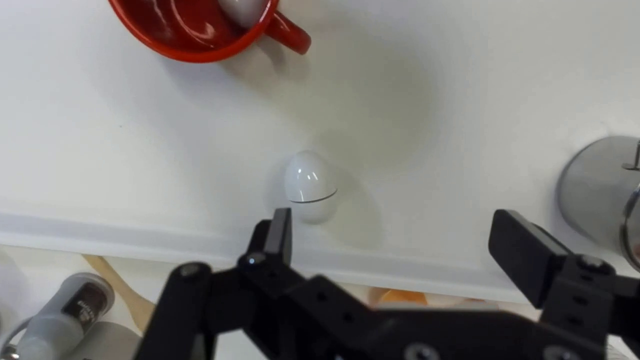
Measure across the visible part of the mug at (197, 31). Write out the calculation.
True size ≈ 9.4 cm
Edges: (129, 31), (305, 31)
Apparent size = 305 − 129 = 176 px
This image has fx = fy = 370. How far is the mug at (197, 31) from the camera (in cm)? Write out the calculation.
Depth = focal length × true size / apparent size = 370 × 9.4 / 176 = 19.8 cm
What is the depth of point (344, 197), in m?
0.301
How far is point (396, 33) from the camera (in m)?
0.266
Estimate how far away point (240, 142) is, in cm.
28.7
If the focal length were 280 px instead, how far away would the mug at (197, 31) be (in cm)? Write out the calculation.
Depth = focal length × true size / apparent size = 280 × 9.4 / 176 = 15.0 cm
